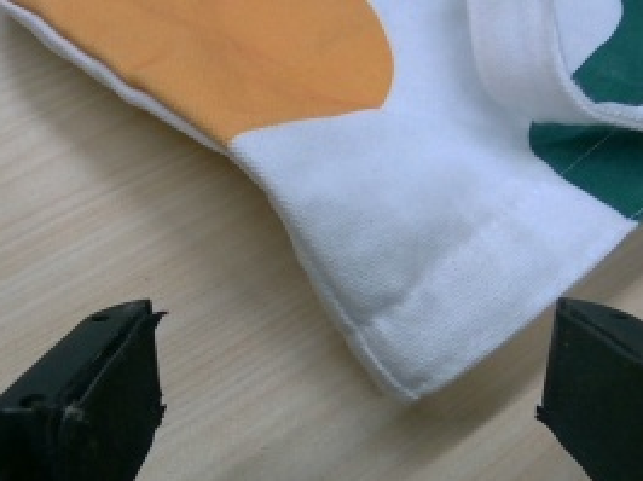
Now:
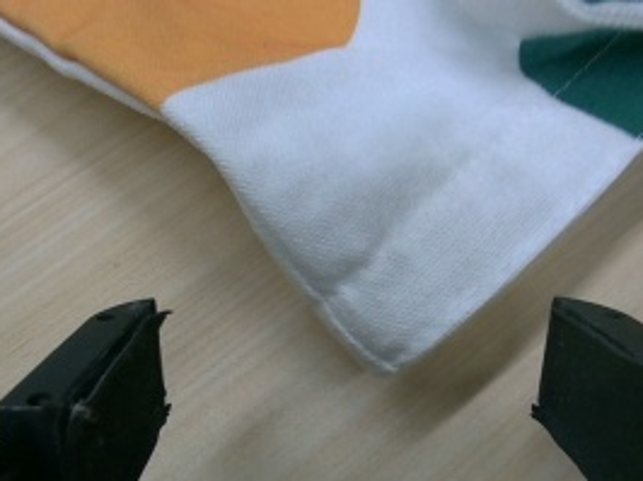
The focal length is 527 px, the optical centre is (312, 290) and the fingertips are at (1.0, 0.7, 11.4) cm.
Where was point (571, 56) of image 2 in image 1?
[574, 143]
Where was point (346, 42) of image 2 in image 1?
[381, 105]
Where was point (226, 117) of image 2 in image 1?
[285, 159]
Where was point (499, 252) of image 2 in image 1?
[514, 302]
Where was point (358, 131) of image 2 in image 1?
[396, 185]
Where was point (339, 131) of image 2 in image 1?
[380, 183]
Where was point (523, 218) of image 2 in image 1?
[534, 276]
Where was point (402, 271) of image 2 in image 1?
[431, 311]
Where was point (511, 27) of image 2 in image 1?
[527, 112]
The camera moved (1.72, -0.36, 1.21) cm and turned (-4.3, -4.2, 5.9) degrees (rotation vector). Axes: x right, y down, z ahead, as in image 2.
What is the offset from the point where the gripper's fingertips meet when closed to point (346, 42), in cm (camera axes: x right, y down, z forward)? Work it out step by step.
In image 1: (381, 105)
Lens distortion: small
With the camera's turn undone = (381, 105) rotated by (4.3, 4.2, -5.9) degrees = (401, 48)
Disparity in x = 401 - 346 = 55 px
Pixels from centre = 401 - 312 = 89 px
Depth = (focal length * move right - pixels from centre * move ahead) / disparity = (527 * 1.72 - 89 * 1.21) / 55 = (906.44 - 107.69) / 55 = 798.75 / 55 = 14.5 cm
Right of the camera = (x - centre x) * depth / focal length = (346 - 312) * 14.5 / 527 = 0.9 cm
Down from the camera = (y - centre y) * depth / focal length = (42 - 290) * 14.5 / 527 = -6.8 cm
Offset = (right, down, depth) - fingertips = (0.9, -6.8, 14.5) - (1.0, 0.7, 11.4) = (-0.1, -7.5, 3.1) cm
Would the fingertips close on that exact spot? no
